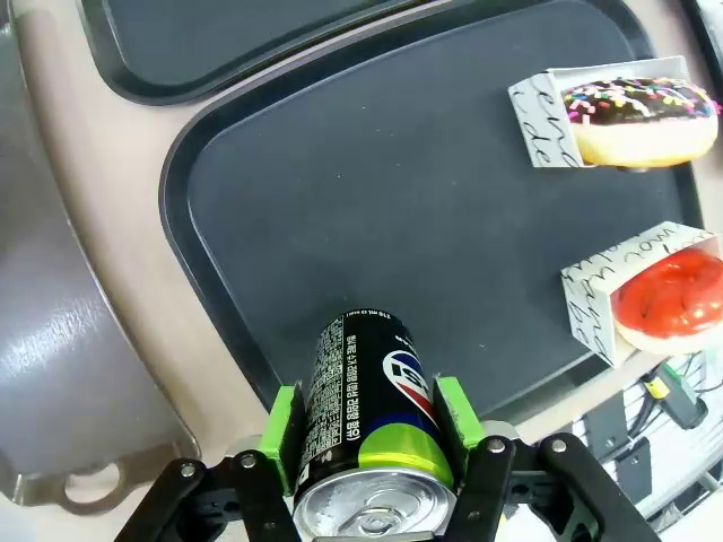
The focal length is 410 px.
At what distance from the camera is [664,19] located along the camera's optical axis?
0.668 feet

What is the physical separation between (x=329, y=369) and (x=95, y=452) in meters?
0.262

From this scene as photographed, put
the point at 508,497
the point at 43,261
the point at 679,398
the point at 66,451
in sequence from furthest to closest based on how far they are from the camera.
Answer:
1. the point at 679,398
2. the point at 66,451
3. the point at 43,261
4. the point at 508,497

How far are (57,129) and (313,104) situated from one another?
0.174 metres

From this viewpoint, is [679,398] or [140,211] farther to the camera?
[679,398]

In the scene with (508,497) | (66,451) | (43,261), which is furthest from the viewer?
(66,451)

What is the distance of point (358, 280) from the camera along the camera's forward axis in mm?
242

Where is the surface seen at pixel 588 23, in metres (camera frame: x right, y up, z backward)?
(0.147, 0.181, -0.204)

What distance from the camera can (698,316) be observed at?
17.2 cm

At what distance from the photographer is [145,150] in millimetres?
210

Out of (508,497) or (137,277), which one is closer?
(508,497)

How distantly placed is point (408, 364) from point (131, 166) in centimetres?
20.0

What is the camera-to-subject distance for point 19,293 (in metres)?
0.221

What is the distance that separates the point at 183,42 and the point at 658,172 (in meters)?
0.329

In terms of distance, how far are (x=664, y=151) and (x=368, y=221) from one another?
162mm

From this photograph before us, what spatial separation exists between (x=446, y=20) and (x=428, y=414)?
216 mm

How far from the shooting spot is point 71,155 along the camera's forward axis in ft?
0.667

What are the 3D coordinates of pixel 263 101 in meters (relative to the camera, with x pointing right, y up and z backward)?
(-0.059, 0.108, -0.208)

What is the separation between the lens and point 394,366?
14.0 cm

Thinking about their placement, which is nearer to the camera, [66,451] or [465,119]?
[465,119]

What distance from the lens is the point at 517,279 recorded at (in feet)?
0.822

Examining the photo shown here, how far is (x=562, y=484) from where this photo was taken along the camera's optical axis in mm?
83

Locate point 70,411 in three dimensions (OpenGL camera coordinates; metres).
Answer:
(-0.235, -0.095, -0.251)
